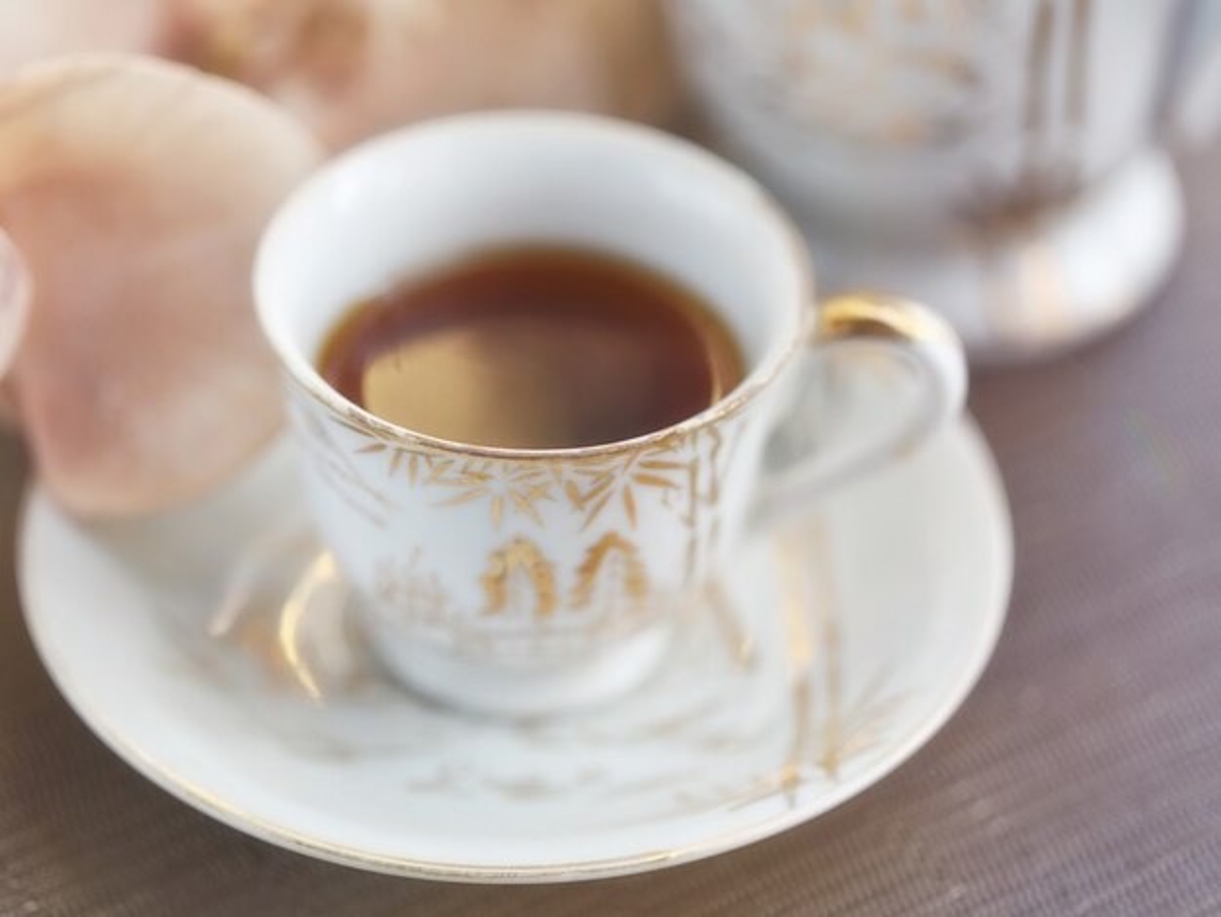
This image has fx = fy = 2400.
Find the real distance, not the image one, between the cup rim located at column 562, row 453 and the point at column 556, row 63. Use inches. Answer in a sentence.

That's roughly 4.0 inches.

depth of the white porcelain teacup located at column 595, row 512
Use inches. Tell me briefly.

About 10.7 inches.

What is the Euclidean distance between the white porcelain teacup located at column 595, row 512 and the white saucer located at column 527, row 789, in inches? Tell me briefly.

Best guess: 1.4 inches.

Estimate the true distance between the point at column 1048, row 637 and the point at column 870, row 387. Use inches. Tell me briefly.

Around 1.7 inches, point to point.

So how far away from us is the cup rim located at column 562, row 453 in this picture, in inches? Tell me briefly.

Close to 10.4 inches.

